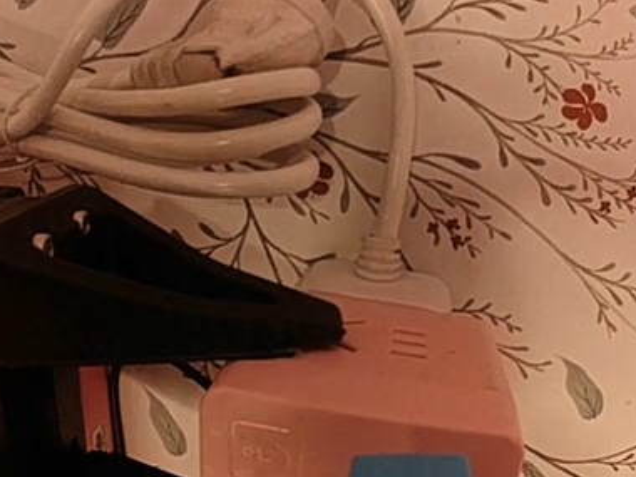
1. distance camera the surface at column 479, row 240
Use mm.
172 mm
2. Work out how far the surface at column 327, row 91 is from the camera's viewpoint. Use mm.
174 mm
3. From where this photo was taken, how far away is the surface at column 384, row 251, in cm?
16.9 cm
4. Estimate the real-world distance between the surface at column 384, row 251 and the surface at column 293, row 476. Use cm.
8.5 cm
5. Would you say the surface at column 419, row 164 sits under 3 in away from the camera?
No
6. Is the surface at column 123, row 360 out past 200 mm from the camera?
No
